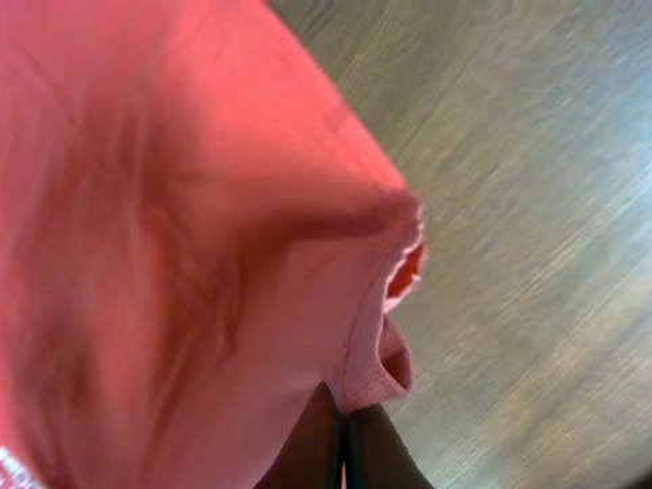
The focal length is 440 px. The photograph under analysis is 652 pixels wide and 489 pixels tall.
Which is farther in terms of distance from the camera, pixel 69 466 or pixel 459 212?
pixel 69 466

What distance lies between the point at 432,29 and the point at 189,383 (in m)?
0.307

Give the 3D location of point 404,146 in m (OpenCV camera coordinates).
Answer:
(0.047, -0.059, 0.261)

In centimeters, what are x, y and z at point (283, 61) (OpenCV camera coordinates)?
(-2.6, -11.3, 27.4)

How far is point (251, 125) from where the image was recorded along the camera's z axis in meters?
0.291

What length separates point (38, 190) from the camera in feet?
1.214

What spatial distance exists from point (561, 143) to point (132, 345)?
350 mm

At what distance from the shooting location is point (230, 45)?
282 mm

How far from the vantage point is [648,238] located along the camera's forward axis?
8.99 inches

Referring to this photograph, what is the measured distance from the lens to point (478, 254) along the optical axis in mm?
261

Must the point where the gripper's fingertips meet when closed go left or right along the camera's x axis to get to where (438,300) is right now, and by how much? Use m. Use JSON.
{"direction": "right", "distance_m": 0.067}

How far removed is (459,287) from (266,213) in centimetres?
13.6

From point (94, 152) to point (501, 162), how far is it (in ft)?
0.962

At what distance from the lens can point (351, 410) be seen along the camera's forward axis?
0.255 feet

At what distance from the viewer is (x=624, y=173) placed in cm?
22.6

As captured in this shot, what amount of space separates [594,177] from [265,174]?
0.196 m

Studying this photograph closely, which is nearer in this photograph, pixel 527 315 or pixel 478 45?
pixel 478 45

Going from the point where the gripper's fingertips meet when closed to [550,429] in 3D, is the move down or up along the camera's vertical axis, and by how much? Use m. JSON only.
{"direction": "down", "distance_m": 0.082}

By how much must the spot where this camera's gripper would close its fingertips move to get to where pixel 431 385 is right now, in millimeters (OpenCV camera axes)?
(67, 59, 195)

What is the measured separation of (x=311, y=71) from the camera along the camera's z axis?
0.269 m

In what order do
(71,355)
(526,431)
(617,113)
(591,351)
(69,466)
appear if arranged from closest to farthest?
(617,113)
(591,351)
(526,431)
(71,355)
(69,466)

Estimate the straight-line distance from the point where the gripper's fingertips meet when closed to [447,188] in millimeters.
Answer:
189

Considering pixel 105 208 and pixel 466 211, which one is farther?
pixel 105 208

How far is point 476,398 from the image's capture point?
28.2cm

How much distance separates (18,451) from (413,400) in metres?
0.423

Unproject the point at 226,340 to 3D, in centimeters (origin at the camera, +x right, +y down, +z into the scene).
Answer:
(-7.4, 7.2, 33.3)

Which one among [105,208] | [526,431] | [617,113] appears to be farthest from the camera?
[105,208]
